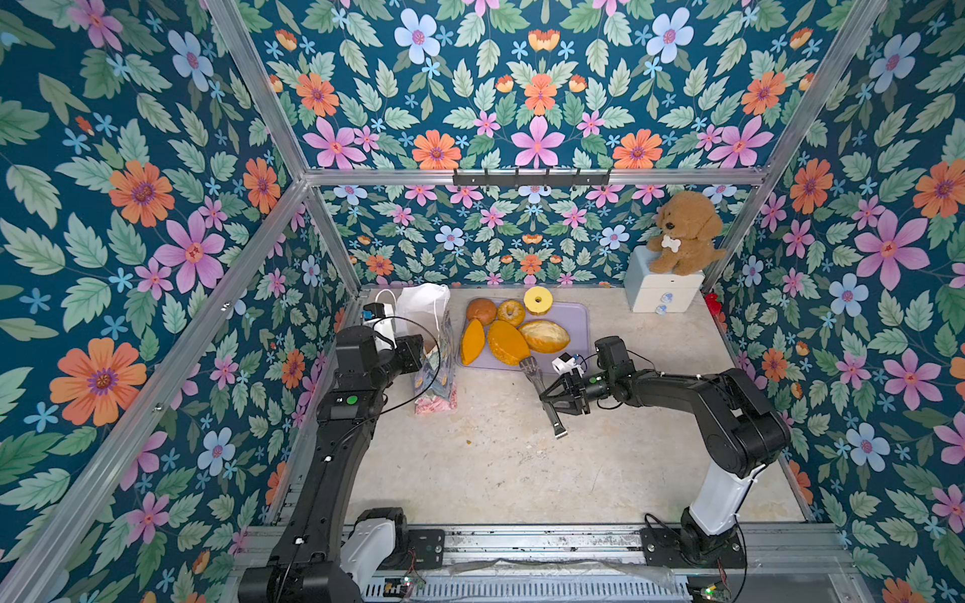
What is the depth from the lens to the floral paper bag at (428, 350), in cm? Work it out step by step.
Actual span: about 33.5 cm
Edges: (422, 285), (435, 415)
Apparent span = sqrt((435 - 422)^2 + (415 - 285)^2) = 131 px
Focal length: about 370 px
Distance = focal length * actual span / apparent span = 370 * 33.5 / 131 = 94.6 cm
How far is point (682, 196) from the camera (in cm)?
91.6
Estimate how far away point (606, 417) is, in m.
0.942
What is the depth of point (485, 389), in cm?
98.9
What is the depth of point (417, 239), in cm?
112.7
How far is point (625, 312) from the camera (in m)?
1.166
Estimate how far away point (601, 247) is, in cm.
115.6
